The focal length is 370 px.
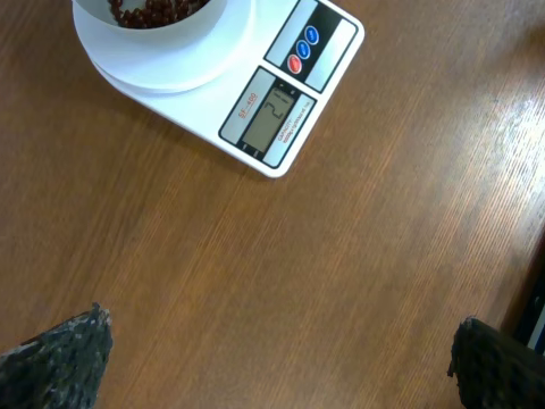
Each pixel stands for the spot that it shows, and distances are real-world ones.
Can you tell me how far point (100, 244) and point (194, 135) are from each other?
12.1 centimetres

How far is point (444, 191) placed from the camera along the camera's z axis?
30.5 cm

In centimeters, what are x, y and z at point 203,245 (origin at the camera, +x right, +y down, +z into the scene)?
(-5.7, 3.4, 30.9)

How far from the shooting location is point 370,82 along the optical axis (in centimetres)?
31.7

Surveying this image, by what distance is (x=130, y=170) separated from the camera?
319 mm

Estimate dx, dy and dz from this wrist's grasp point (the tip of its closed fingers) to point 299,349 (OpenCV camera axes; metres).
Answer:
(0.019, 0.083, 0.202)

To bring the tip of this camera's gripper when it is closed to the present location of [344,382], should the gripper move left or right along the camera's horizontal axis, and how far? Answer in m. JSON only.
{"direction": "right", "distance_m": 0.055}

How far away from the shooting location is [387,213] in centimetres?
30.5

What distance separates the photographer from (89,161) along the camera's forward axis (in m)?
0.322

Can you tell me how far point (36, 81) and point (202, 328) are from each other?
0.855 feet

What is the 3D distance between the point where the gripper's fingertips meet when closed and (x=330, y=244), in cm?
21.4

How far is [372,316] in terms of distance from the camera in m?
0.297

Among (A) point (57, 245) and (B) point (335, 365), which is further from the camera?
(A) point (57, 245)

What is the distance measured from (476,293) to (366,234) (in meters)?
0.103

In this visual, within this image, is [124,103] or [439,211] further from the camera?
[124,103]

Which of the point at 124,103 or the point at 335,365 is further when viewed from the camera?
the point at 124,103

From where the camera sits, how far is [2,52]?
1.103ft

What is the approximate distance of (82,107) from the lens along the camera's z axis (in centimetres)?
32.7

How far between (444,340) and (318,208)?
0.148 meters

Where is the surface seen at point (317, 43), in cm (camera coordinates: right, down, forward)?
(3.7, -13.4, 30.4)

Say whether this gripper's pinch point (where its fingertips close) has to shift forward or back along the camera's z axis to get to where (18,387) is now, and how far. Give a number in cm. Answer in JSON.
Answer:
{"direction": "back", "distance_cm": 3.0}

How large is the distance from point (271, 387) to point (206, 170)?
0.608ft

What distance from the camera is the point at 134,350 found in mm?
303

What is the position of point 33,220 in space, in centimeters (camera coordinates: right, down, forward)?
(-20.2, 1.4, 31.8)

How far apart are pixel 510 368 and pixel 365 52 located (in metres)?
0.300
